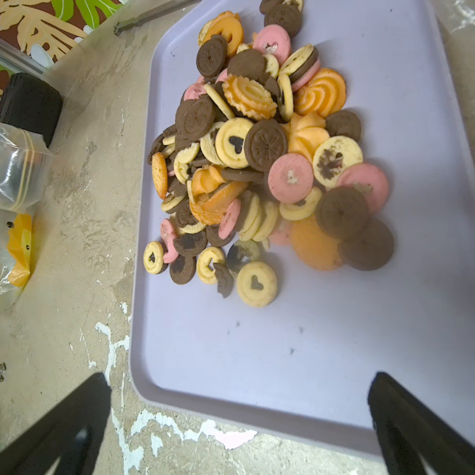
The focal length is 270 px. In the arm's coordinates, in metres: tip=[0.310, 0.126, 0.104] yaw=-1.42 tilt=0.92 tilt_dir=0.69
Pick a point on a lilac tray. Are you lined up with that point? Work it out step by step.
Lilac tray: at (275, 368)
Spot straight below the gripper: (320, 361)
Gap right in the picture ≈ -0.031 m
Gap up in the picture ≈ -0.007 m
Picture right, in the arm's axes = (cos(yaw), sin(yaw)) = (cos(-1.42), sin(-1.42)) = (0.150, -0.989)
Picture up, in the arm's axes = (-sin(yaw), cos(yaw)) = (0.989, 0.150)
Move = gap right × picture right + gap up × picture up = -0.031 × (0.150, -0.989) + (-0.007) × (0.989, 0.150) = (-0.012, 0.030) m
Target = tip + move = (0.310, 0.126) + (-0.012, 0.030) = (0.298, 0.156) m
Distance to move = √((-0.012)² + 0.030²) = 0.032 m
Lined up (within 0.02 m)? 0.032 ≥ 0.02, so no
